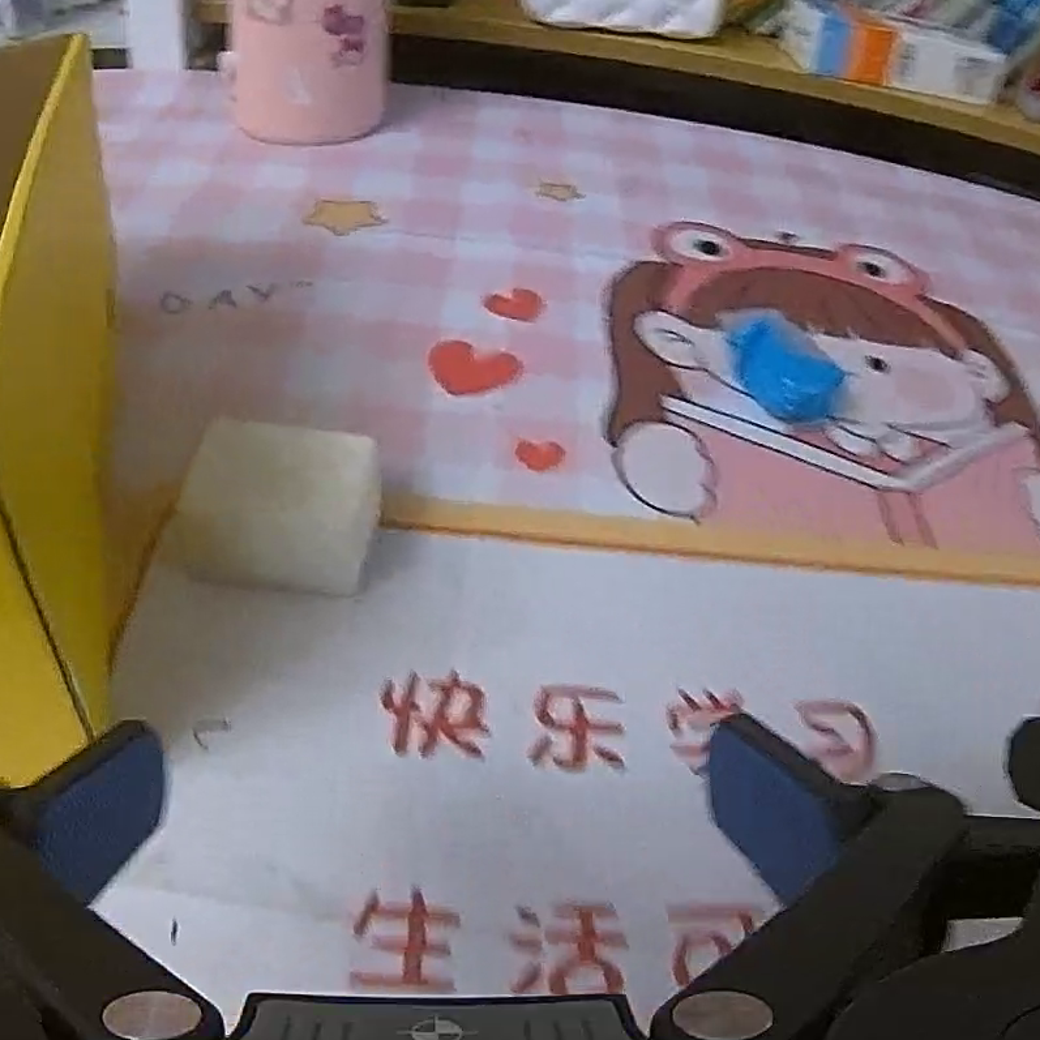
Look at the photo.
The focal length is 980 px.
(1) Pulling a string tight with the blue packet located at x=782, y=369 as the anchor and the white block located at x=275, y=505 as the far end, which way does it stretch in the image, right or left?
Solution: Left
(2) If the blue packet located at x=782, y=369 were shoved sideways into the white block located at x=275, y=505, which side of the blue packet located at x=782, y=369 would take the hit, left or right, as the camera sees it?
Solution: Left
